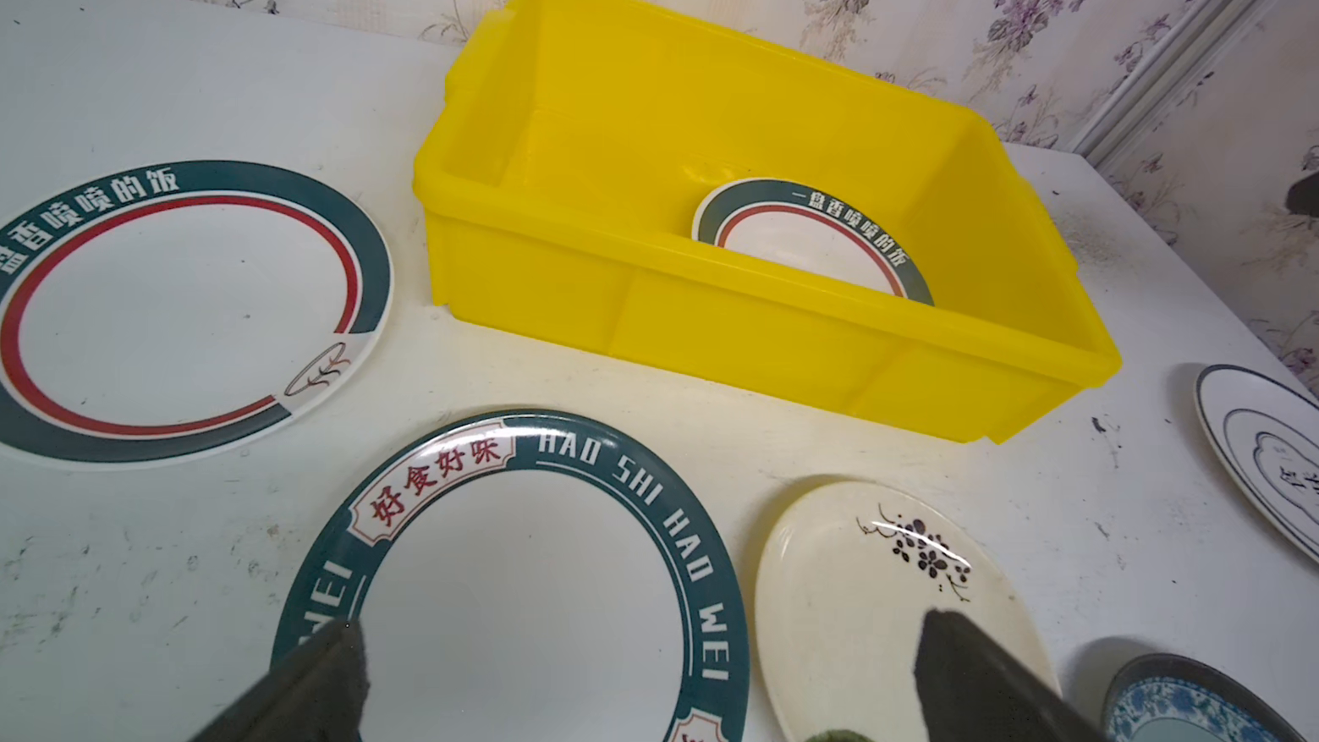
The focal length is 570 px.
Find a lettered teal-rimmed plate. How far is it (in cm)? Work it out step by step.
Pixel: (783, 222)
Endpoints: (704, 199), (911, 259)
Size in the image = √((911 - 704)² + (259 - 199)²) = 216 px
Physical size ≈ 16.1 cm
Depth = focal length · physical size / size in the image = 570 · 16.1 / 216 = 42.5 cm
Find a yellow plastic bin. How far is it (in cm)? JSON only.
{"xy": [619, 106], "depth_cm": 45.3}
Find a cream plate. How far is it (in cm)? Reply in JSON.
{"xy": [868, 560], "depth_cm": 29.7}
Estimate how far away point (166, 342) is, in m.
0.274
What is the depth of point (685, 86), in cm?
44.0
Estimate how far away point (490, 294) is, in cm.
30.0
